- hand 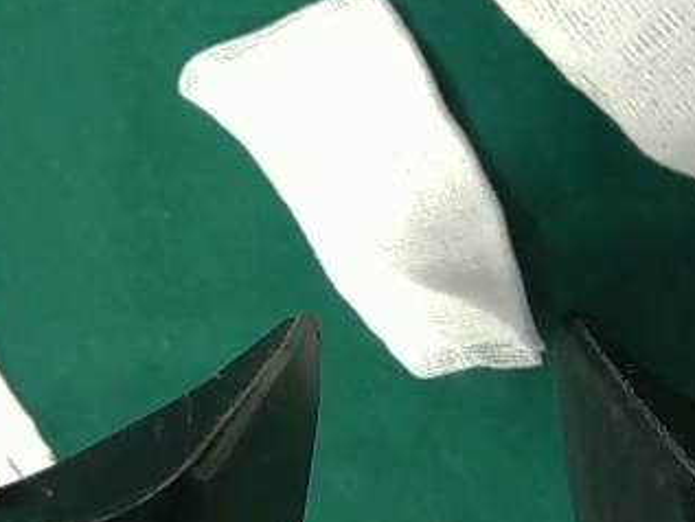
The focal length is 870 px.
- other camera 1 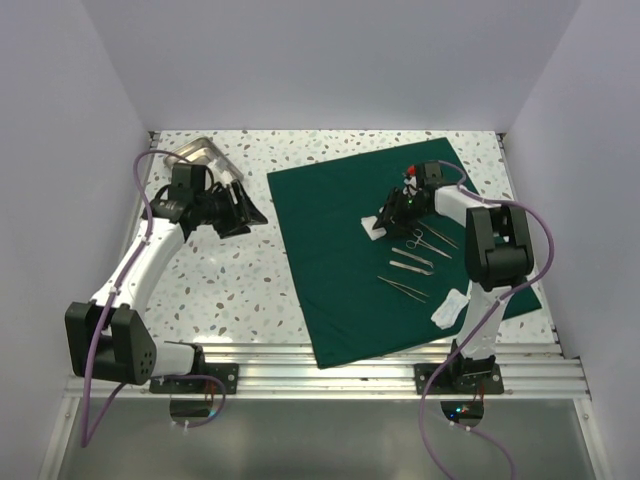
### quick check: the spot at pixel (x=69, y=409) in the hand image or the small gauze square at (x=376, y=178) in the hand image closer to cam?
the small gauze square at (x=376, y=178) in the hand image

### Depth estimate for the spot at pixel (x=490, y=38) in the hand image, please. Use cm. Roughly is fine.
12 cm

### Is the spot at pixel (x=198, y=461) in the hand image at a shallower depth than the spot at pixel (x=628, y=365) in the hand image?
yes

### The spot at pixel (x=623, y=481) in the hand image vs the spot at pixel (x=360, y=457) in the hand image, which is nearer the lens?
the spot at pixel (x=623, y=481) in the hand image

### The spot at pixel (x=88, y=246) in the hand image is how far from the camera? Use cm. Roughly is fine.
25 cm

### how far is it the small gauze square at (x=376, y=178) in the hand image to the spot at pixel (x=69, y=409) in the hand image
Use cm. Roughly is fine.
23 cm

